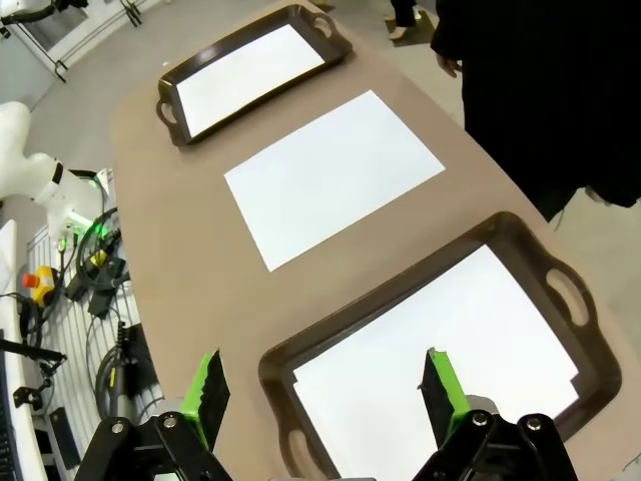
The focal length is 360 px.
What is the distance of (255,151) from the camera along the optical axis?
600mm

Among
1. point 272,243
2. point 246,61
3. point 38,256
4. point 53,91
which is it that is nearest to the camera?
point 272,243

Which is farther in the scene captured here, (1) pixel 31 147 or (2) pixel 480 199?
(1) pixel 31 147

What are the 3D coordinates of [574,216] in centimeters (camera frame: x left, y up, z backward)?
(-105.7, 14.8, -125.7)

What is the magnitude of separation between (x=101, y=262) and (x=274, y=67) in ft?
1.934

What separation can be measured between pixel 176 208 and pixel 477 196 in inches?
19.24

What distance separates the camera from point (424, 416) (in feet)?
1.257

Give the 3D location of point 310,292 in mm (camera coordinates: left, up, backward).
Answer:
(15, -53, -482)

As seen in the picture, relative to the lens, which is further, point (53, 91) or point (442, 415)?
point (53, 91)

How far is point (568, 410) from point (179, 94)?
913 mm

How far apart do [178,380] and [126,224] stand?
321mm

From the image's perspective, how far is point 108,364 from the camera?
66.5 centimetres

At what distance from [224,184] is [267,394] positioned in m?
0.350

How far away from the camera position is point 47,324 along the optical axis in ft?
2.526

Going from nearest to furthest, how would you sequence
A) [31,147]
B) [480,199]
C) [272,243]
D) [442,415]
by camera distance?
[442,415]
[480,199]
[272,243]
[31,147]

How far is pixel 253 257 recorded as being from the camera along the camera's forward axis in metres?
0.523

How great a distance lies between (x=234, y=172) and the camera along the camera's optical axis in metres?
0.594

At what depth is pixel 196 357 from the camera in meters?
0.487

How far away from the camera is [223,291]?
1.689 feet

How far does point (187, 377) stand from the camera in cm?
47.8

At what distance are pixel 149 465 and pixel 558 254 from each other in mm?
483

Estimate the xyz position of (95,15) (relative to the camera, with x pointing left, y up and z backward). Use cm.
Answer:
(260.1, 271.6, -290.9)

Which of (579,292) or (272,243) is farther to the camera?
(272,243)
